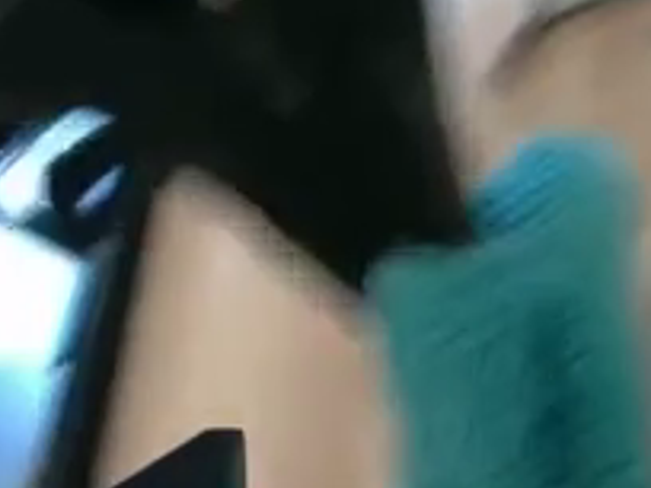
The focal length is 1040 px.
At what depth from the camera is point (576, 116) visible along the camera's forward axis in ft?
0.955

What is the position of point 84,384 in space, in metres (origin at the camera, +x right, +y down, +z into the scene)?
(-0.101, 0.060, 0.437)

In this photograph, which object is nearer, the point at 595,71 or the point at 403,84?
the point at 403,84

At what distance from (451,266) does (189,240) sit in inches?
12.75

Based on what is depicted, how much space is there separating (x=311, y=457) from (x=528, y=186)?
0.176 meters

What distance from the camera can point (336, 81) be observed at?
0.141m

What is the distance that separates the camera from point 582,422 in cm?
14.0

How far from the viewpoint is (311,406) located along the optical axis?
32.0cm

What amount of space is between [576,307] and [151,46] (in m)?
0.067

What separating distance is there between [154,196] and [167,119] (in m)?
0.373

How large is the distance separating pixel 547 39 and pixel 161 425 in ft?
0.648

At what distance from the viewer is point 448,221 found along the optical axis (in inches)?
5.61

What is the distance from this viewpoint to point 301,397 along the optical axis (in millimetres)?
328

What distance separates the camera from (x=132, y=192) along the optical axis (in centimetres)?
51.3

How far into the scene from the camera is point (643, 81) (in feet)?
0.906

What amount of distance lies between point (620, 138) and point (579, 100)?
26 millimetres

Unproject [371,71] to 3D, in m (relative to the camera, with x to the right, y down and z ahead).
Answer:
(0.006, -0.023, 0.139)

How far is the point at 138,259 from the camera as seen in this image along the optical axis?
487 mm

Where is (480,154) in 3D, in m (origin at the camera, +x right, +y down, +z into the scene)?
(0.048, -0.027, 0.317)
